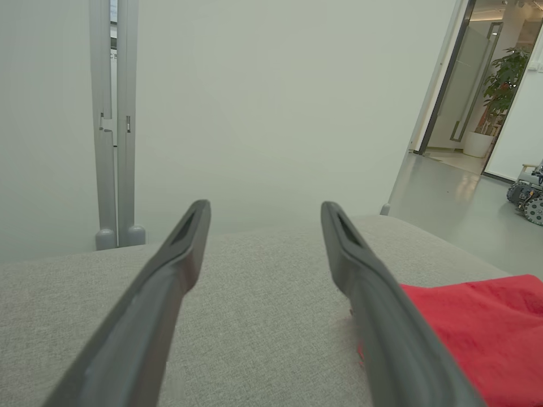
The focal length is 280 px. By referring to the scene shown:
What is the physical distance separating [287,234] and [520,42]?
4.724 meters

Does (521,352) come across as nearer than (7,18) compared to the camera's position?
Yes

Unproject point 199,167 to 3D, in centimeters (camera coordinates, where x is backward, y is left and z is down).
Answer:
(-68.2, 18.0, -9.3)

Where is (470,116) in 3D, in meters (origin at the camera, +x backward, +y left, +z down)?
(-3.933, -2.819, -1.239)

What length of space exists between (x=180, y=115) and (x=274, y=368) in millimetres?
543

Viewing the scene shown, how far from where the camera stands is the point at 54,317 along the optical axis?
24.4 centimetres

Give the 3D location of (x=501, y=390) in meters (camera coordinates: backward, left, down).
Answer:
(-0.242, -0.199, 0.163)

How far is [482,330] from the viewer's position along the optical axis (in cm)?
28.9

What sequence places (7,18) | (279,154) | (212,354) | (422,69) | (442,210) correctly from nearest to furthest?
(212,354) → (7,18) → (279,154) → (422,69) → (442,210)

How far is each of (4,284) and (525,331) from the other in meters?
0.550

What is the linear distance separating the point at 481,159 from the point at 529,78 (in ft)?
3.783

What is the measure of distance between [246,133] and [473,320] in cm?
58.4

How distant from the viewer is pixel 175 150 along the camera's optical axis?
635 mm

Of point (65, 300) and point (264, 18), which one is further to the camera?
point (264, 18)

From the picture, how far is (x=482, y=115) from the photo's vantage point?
3846 millimetres

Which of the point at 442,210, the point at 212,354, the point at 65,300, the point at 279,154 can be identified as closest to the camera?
the point at 212,354

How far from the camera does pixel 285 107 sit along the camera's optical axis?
2.431 ft

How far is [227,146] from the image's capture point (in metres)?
0.698

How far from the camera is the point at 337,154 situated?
2.984ft

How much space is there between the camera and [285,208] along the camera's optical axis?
2.914ft

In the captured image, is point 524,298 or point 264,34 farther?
point 264,34

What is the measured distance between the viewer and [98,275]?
0.313 meters

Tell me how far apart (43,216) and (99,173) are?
0.144 meters
